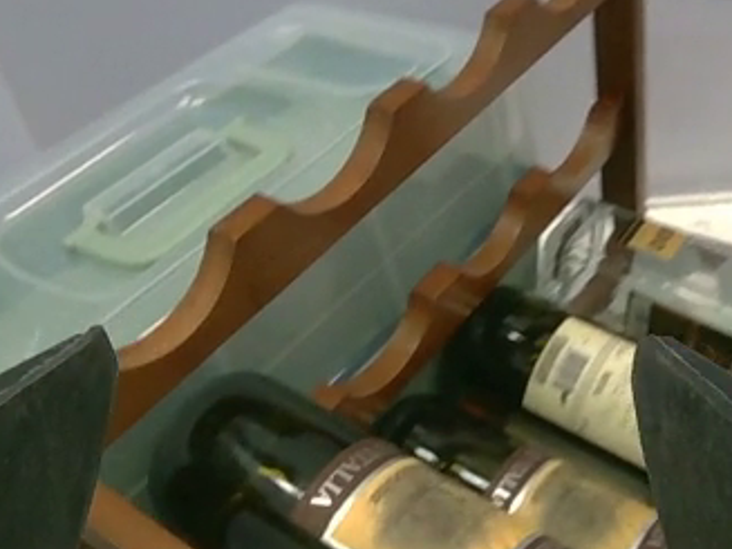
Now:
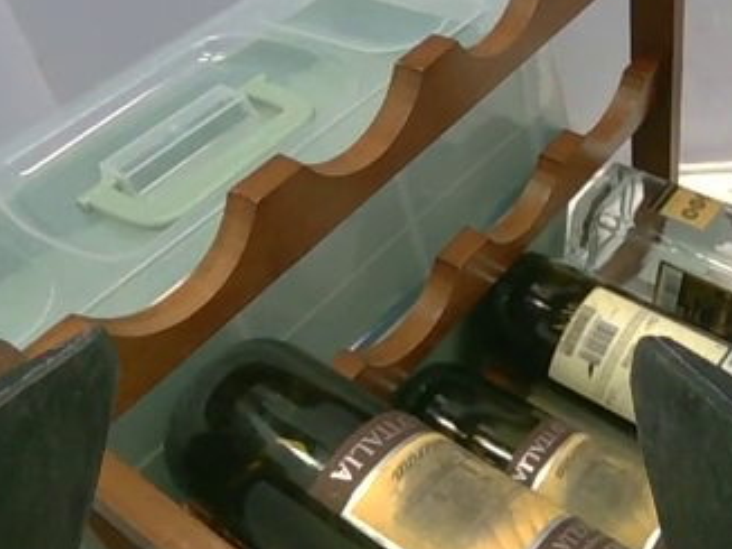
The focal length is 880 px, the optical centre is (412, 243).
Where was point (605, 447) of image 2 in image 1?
[579, 472]
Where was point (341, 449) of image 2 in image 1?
[320, 475]
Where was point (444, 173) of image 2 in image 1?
[417, 210]
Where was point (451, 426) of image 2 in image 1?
[429, 456]
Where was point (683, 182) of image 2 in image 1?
[652, 215]
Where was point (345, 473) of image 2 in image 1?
[325, 499]
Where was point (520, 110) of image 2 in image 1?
[490, 149]
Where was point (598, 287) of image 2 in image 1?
[570, 318]
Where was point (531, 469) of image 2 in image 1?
[507, 495]
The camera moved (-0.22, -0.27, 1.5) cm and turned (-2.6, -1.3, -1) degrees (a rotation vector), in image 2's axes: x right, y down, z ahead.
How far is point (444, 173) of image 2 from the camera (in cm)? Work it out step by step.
In image 1: (417, 210)
Lens distortion: small
With the camera's turn undone = (417, 210) rotated by (2.6, 1.3, 1) degrees = (438, 170)
Shift in x = 438 − 444 = -6 px, too small to triangulate
Depth ≈ 45.9 cm
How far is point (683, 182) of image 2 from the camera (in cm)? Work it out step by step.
In image 1: (652, 215)
Lens distortion: small
With the camera's turn undone = (652, 215) rotated by (2.6, 1.3, 1) degrees = (675, 179)
Shift in x = 675 − 683 = -8 px, too small to triangulate
Depth ≈ 68.7 cm
